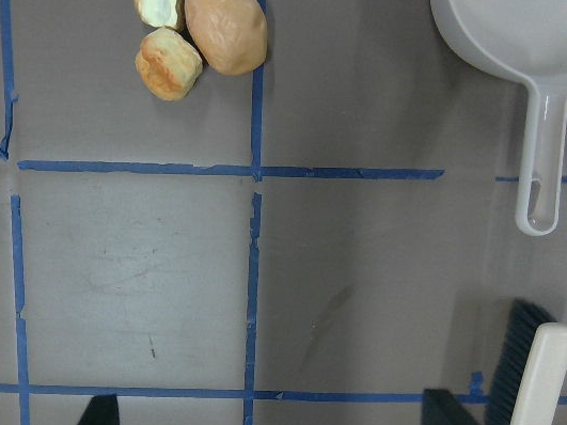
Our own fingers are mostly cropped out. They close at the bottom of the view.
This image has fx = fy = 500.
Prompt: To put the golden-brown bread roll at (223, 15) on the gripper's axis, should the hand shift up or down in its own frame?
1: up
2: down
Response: 1

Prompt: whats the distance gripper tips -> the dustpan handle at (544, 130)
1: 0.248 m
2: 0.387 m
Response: 2

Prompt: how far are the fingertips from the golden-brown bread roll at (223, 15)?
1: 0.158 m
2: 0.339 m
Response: 2

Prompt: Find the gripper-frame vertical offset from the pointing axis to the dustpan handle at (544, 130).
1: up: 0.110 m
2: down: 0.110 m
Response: 1

